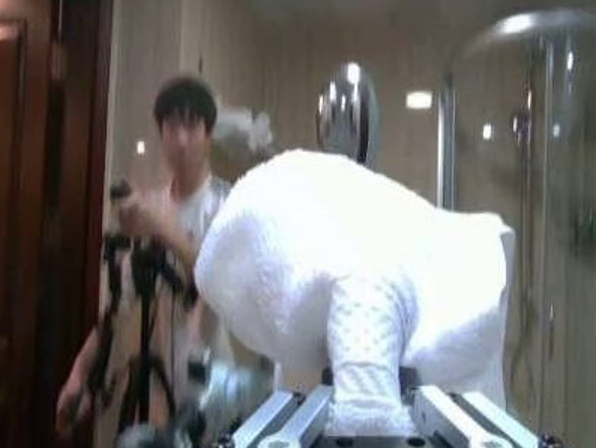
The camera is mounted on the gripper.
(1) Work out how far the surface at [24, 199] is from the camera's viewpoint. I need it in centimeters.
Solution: Along the camera's viewing axis, the surface at [24, 199] is 189.4 cm out.
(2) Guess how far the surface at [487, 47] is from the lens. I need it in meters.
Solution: The camera is separated from the surface at [487, 47] by 2.011 m.
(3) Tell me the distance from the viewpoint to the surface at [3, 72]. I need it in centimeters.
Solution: In camera coordinates, the surface at [3, 72] has a depth of 195.2 cm.
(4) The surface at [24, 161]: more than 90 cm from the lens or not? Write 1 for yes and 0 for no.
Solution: 1
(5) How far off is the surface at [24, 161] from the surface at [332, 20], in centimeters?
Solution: The surface at [332, 20] and the surface at [24, 161] sit about 158.6 cm from each other.
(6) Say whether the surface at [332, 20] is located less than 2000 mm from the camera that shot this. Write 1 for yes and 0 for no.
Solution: 0
